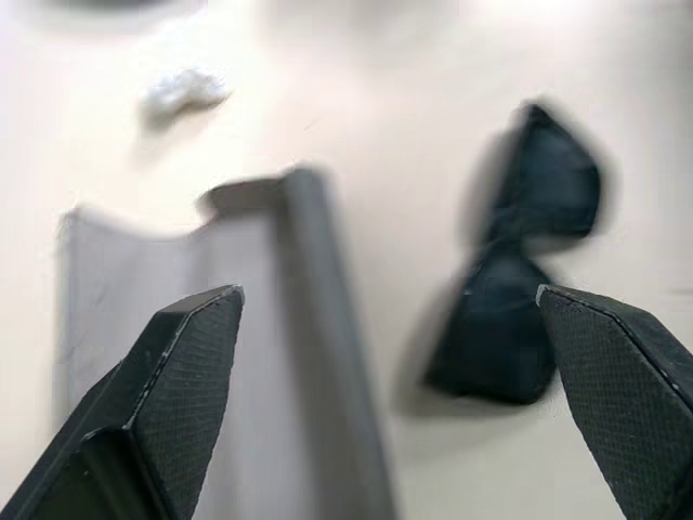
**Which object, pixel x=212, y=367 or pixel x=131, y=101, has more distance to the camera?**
pixel x=131, y=101

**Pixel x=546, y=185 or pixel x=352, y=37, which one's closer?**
pixel x=546, y=185

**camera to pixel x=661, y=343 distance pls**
6.7 cm

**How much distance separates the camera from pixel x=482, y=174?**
20.2 cm

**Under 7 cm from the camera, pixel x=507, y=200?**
no

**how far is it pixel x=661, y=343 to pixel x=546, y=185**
12.4 cm

